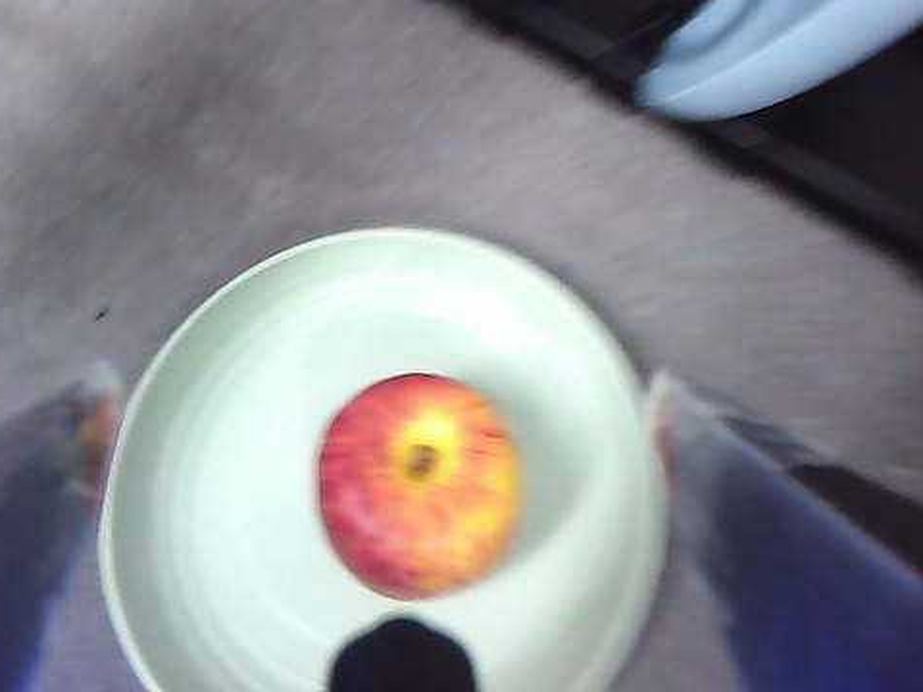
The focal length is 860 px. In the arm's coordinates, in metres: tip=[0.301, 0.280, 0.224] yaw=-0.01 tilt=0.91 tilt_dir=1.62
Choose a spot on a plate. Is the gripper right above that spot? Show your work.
Plate: at (229, 594)
Spot straight below the gripper: (414, 561)
Error right in the image ≈ -0.068 m
Error up in the image ≈ -0.001 m
Image right, in the arm's axes = (cos(yaw), sin(yaw)) = (cos(-0.01), sin(-0.01)) = (1.000, -0.010)
Image up, in the arm's axes = (-sin(yaw), cos(yaw)) = (0.010, 1.000)
Move = error right × image right + error up × image up = -0.068 × (1.000, -0.010) + (-0.001) × (0.010, 1.000) = (-0.068, 0.000) m
New position = tip + move = (0.301, 0.280) + (-0.068, 0.000) = (0.233, 0.280) m
Distance to move = √((-0.068)² + 0.000²) = 0.068 m
Lined up (within 0.02 m)? 0.068 ≥ 0.02, so no
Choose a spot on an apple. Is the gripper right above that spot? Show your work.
Apple: at (418, 462)
Spot straight below the gripper: (414, 561)
Error right in the image ≈ 0.002 m
Error up in the image ≈ 0.030 m
Image right, in the arm's axes = (cos(yaw), sin(yaw)) = (cos(-0.01), sin(-0.01)) = (1.000, -0.010)
Image up, in the arm's axes = (-sin(yaw), cos(yaw)) = (0.010, 1.000)
Move = error right × image right + error up × image up = 0.002 × (1.000, -0.010) + 0.030 × (0.010, 1.000) = (0.002, 0.030) m
New position = tip + move = (0.301, 0.280) + (0.002, 0.030) = (0.303, 0.310) m
Distance to move = √(0.002² + 0.030²) = 0.030 m
Lined up (within 0.02 m)? 0.030 ≥ 0.02, so no
